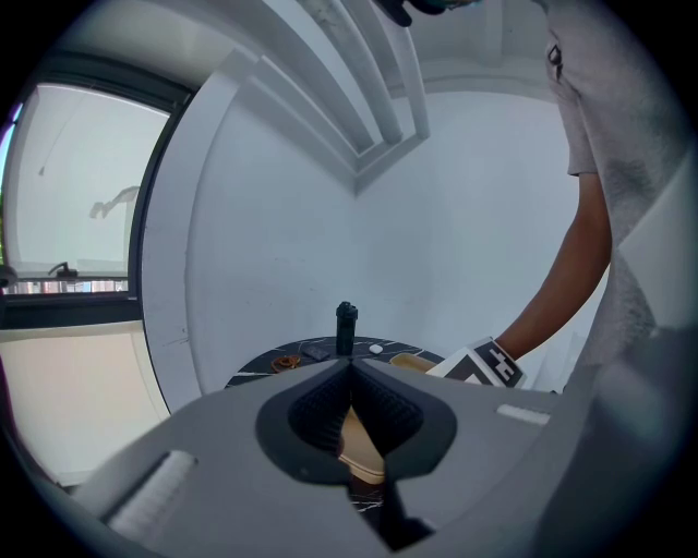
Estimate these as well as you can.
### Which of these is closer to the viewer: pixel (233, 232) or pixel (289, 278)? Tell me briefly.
Should be pixel (233, 232).

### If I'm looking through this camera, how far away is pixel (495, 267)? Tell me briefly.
Around 27.6 inches.

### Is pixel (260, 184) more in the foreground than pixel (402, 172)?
yes

